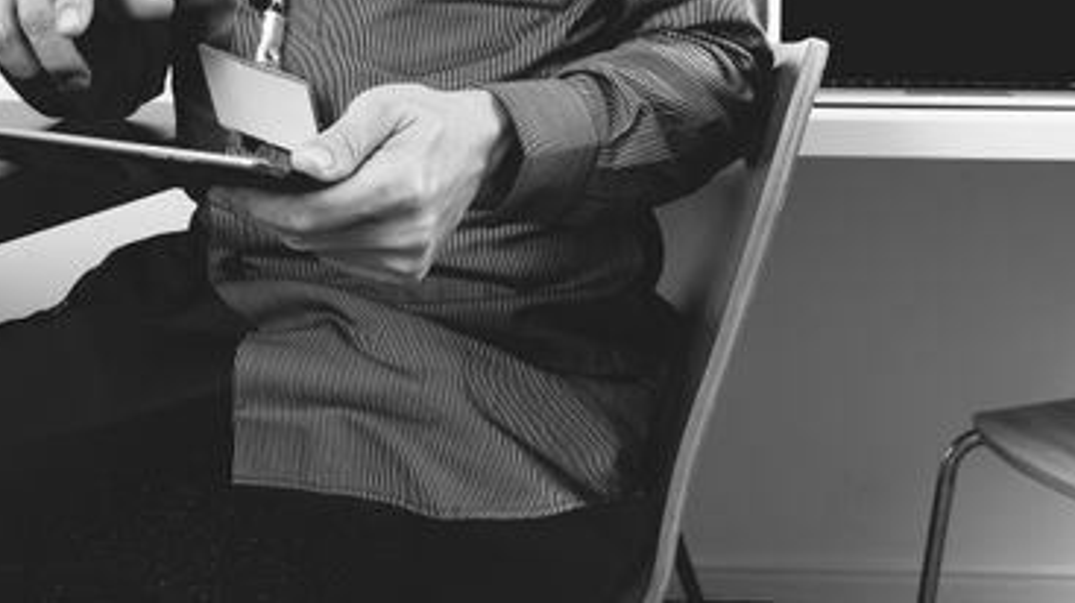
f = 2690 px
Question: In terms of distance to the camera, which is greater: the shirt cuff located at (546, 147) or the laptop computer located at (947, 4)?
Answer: the laptop computer

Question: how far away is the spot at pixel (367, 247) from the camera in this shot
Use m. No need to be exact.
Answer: 1.6 m

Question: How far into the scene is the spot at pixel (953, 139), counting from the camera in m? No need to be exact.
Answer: 2.2 m

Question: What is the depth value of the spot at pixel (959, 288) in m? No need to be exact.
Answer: 3.0 m

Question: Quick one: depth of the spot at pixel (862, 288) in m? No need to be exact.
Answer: 3.0 m

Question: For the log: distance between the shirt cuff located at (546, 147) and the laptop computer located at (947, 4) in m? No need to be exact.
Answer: 0.9 m

